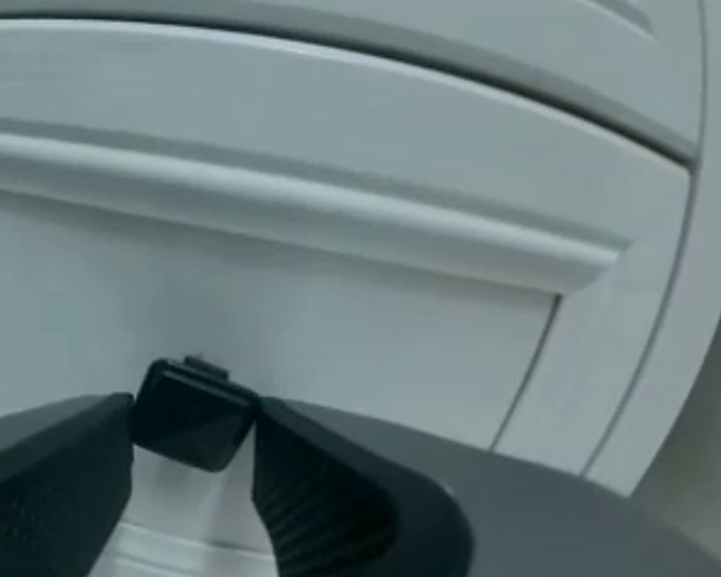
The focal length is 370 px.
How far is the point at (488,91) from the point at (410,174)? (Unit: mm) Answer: 29 mm.
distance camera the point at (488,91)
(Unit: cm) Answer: 9.0 cm.
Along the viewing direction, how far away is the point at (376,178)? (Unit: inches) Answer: 3.6 in.
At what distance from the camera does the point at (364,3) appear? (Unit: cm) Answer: 7.6 cm.
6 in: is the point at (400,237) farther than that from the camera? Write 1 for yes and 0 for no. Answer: 0
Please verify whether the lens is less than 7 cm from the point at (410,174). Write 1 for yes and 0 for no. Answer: 0
